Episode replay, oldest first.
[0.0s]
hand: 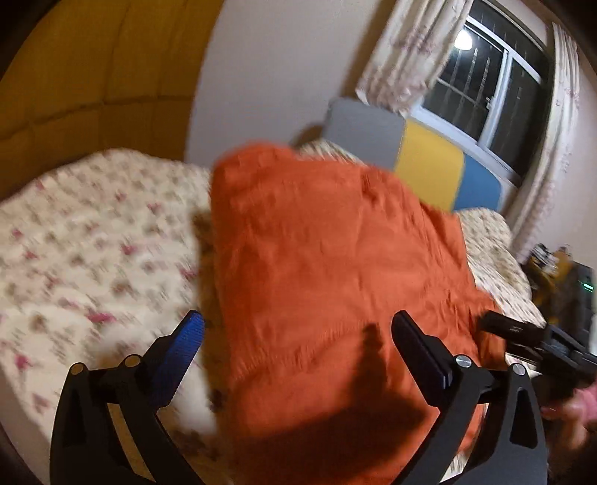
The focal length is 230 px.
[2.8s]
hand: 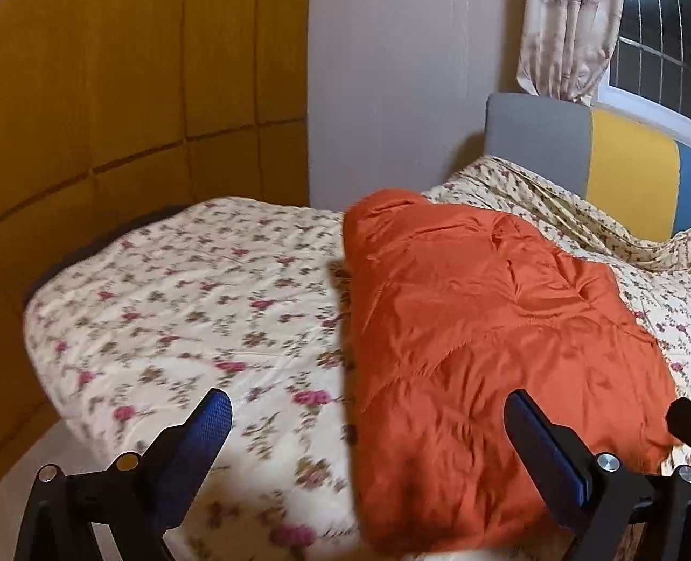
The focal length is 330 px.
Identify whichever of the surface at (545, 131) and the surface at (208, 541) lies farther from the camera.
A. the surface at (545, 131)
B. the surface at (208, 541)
A. the surface at (545, 131)
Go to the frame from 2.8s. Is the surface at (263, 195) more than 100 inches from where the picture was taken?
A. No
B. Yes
A. No
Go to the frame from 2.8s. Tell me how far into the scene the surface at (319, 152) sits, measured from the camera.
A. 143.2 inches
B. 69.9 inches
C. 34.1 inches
B. 69.9 inches
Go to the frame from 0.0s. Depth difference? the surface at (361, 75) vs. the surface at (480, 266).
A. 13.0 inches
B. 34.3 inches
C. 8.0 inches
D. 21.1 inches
A. 13.0 inches
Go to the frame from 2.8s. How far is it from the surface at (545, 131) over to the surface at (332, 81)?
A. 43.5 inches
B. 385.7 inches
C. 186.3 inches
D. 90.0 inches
A. 43.5 inches
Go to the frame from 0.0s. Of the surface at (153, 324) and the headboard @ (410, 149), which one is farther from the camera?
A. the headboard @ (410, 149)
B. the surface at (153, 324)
A. the headboard @ (410, 149)
